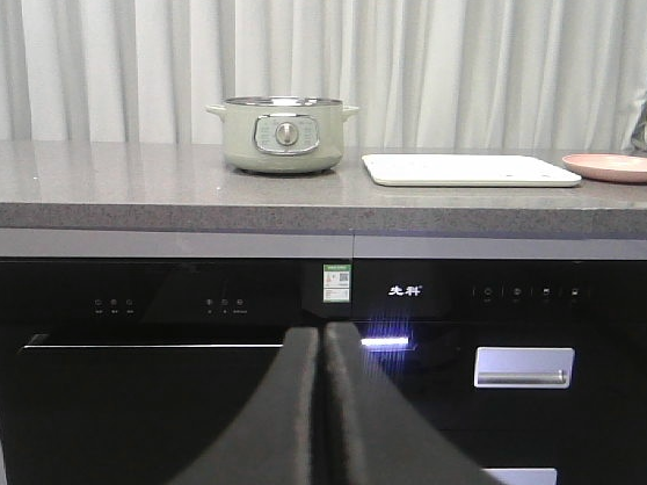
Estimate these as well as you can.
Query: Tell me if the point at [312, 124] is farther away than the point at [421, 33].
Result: No.
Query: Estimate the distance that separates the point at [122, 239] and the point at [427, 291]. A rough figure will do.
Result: About 49 cm.
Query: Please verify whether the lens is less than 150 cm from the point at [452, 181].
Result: Yes.
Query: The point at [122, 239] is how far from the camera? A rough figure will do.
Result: About 89 cm.
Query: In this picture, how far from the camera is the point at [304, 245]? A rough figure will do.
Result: About 91 cm.
